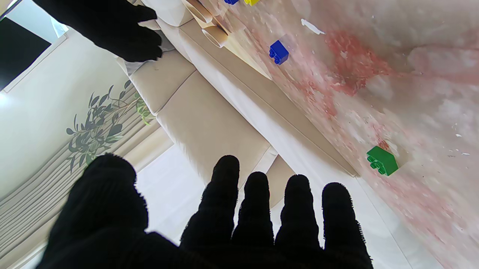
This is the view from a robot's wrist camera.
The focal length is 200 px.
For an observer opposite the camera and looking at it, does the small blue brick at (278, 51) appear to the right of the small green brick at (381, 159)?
Yes
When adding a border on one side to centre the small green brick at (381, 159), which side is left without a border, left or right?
Left
